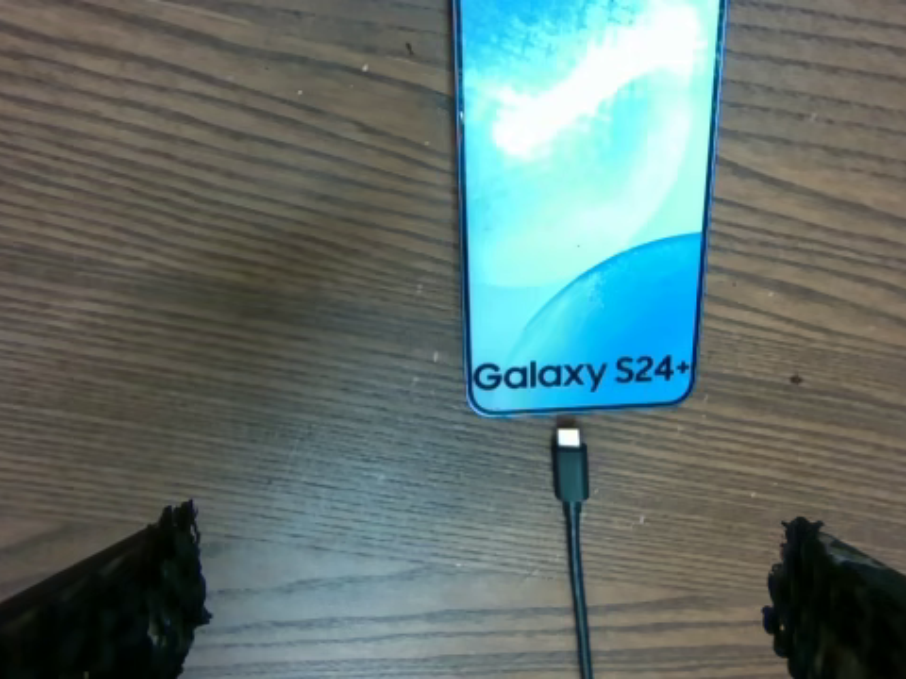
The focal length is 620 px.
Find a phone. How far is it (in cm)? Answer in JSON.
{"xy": [589, 189], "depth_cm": 18.1}
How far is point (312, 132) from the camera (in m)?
0.18
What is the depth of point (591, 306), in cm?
19.1
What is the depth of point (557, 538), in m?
0.22
